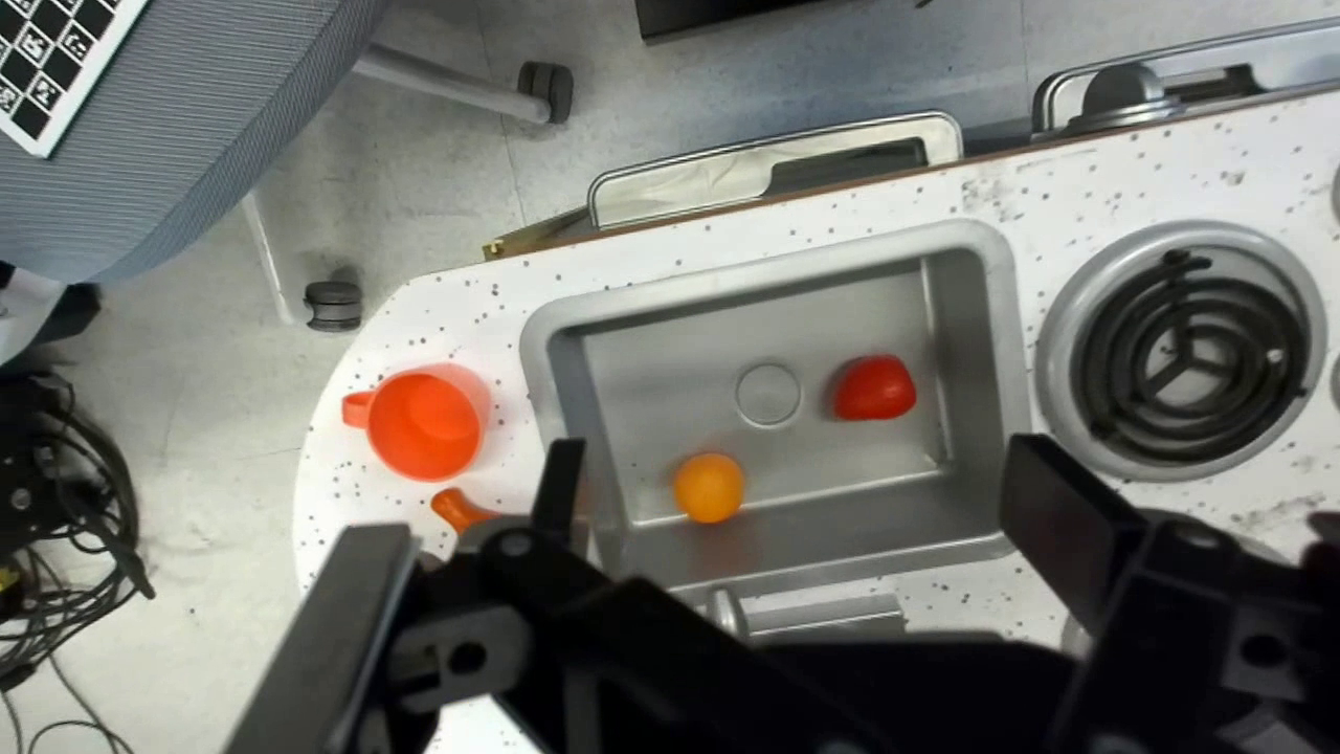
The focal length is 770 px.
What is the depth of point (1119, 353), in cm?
36.4
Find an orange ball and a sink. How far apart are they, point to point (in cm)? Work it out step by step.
Orange ball: at (709, 487), depth ≈ 43.9 cm
Sink: at (774, 275), depth ≈ 36.3 cm
Gap across the image ≈ 11.4 cm
Depth gap = 43.9 - 36.3 = 7.6 cm
Straight-line distance = sqrt(gap across the image^2 + depth gap^2) = sqrt(11.4^2 + 7.6^2) = 13.7 cm
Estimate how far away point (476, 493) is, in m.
0.421
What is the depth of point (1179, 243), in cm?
35.1
